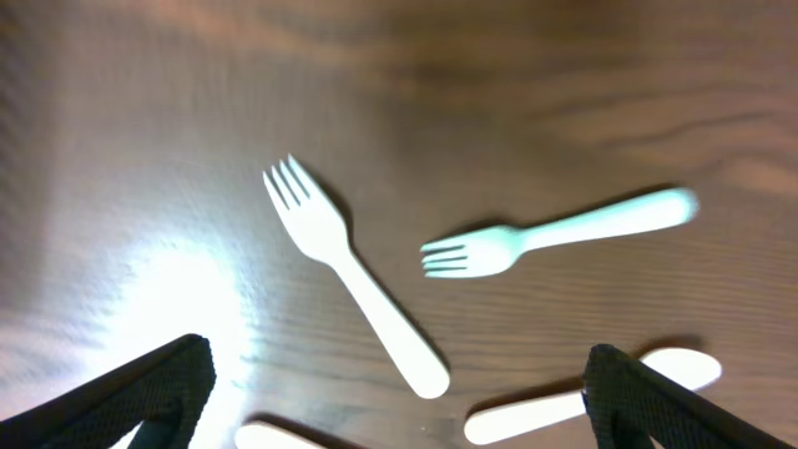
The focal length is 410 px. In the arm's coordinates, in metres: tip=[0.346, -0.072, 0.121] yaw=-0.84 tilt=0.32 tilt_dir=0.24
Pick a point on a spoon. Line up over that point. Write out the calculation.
Spoon: at (688, 367)
Where the gripper would land: (359, 251)
Offset right in the picture ≈ 0.213 m
Offset up in the picture ≈ -0.082 m
Picture right, in the arm's axes = (cos(yaw), sin(yaw)) = (cos(-0.84), sin(-0.84)) = (0.667, -0.745)
Picture up, in the arm's axes = (-sin(yaw), cos(yaw)) = (0.745, 0.667)
Move = offset right × picture right + offset up × picture up = 0.213 × (0.667, -0.745) + (-0.082) × (0.745, 0.667) = (0.081, -0.213) m
New position = tip + move = (0.346, -0.072) + (0.081, -0.213) = (0.427, -0.285) m
Distance to move = √(0.081² + (-0.213)²) = 0.228 m
Lined up before the move (within 0.02 m)? 0.228 ≥ 0.02, so no
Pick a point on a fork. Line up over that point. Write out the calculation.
Fork: at (308, 213)
Where the gripper would land: (359, 251)
Offset right in the picture ≈ -0.027 m
Offset up in the picture ≈ 0.021 m
Picture right, in the arm's axes = (cos(yaw), sin(yaw)) = (cos(-0.84), sin(-0.84)) = (0.667, -0.745)
Picture up, in the arm's axes = (-sin(yaw), cos(yaw)) = (0.745, 0.667)
Move = offset right × picture right + offset up × picture up = -0.027 × (0.667, -0.745) + 0.021 × (0.745, 0.667) = (-0.002, 0.034) m
New position = tip + move = (0.346, -0.072) + (-0.002, 0.034) = (0.344, -0.038) m
Distance to move = √((-0.002)² + 0.034²) = 0.034 m
Lined up before the move (within 0.02 m)? 0.034 ≥ 0.02, so no
